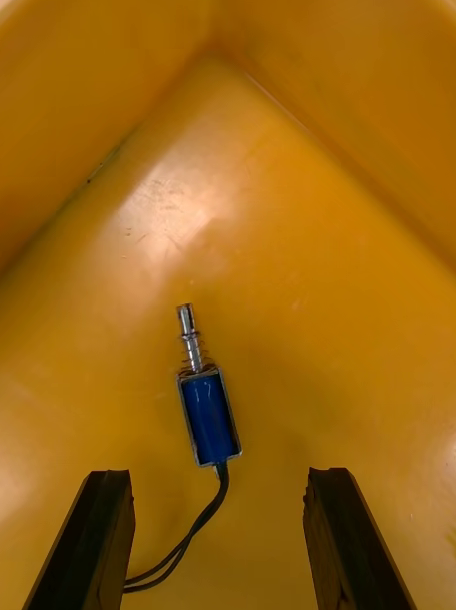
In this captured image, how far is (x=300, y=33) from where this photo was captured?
4.37 inches

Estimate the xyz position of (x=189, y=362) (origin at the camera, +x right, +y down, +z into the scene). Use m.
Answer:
(-0.014, 0.020, 0.140)

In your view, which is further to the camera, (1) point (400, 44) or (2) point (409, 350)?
(2) point (409, 350)

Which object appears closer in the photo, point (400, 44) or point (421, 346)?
point (400, 44)

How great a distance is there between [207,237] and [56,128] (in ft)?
0.19

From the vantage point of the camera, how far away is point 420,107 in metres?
0.10

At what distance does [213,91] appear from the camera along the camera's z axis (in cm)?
13.8

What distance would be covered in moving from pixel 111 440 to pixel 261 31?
14.5 cm

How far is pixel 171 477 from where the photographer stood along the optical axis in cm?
14.2

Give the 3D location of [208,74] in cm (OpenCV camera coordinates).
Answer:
(-0.7, -8.2, 13.8)

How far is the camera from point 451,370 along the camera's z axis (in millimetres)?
151

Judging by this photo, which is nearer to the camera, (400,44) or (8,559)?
(400,44)

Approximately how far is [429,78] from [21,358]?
14.8 cm

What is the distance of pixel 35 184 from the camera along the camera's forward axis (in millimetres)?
115

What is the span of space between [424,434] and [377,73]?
126 mm

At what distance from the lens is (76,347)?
0.14 m

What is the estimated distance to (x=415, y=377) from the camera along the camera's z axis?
0.491ft

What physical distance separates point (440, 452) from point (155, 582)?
0.12 meters

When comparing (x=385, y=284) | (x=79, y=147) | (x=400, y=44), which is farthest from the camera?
(x=385, y=284)

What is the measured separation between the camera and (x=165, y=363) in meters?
0.14

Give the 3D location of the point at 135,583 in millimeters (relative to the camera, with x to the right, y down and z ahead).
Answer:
(-34, 101, 144)

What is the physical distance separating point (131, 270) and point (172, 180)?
0.04m

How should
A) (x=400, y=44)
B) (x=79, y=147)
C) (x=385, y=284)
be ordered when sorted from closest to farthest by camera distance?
1. (x=400, y=44)
2. (x=79, y=147)
3. (x=385, y=284)
